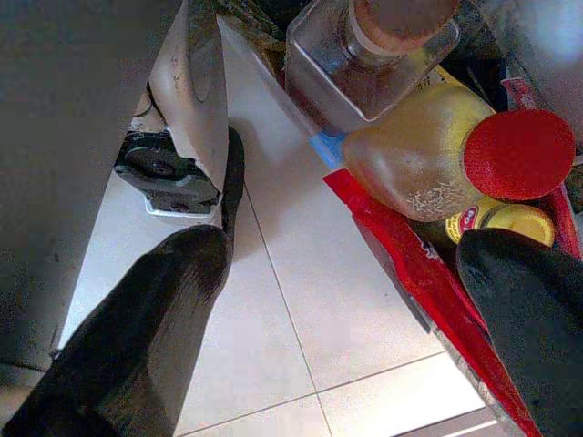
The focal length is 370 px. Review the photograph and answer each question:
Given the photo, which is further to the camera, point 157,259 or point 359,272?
point 359,272

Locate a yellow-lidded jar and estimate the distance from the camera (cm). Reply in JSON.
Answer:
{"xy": [510, 219], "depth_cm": 16.0}

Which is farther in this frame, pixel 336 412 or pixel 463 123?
pixel 336 412

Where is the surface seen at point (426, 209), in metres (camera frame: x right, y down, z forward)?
(0.064, -0.002, 0.175)

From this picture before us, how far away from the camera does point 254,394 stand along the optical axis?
63.4 centimetres

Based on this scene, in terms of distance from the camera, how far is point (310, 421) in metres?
0.645

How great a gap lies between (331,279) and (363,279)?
0.054m

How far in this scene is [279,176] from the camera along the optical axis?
57.7cm

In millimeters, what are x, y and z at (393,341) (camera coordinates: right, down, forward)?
(174, 218, 626)

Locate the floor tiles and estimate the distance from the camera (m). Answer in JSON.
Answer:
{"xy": [301, 310], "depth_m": 0.612}

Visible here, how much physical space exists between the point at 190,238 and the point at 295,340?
57.4 centimetres

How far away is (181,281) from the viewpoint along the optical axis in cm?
7.1

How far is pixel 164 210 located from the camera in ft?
1.133

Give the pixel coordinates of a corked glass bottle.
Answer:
[373, 46]

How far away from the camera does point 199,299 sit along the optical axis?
0.078 meters

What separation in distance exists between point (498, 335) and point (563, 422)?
0.064 feet

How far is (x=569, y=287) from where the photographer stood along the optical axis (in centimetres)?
6.8

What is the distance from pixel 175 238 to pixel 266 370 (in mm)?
605

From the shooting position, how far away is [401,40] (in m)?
0.115

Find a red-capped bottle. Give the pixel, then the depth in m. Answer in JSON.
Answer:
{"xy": [437, 164], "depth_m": 0.157}

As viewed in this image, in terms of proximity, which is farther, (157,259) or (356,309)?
(356,309)
